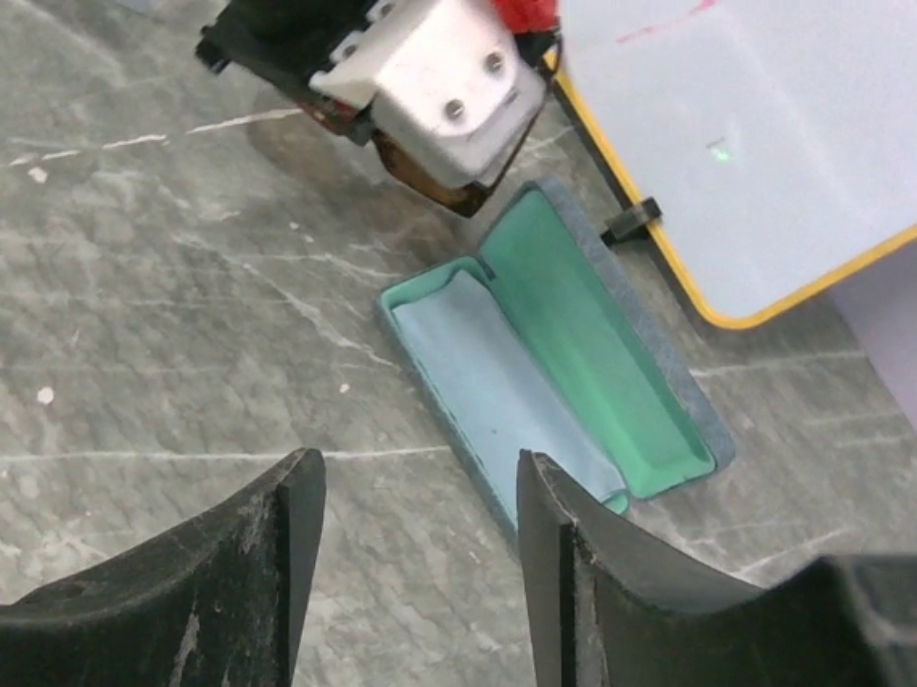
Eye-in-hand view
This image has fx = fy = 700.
- measured fingertip distance to the light-blue cloth near <507, 409>: 9 inches
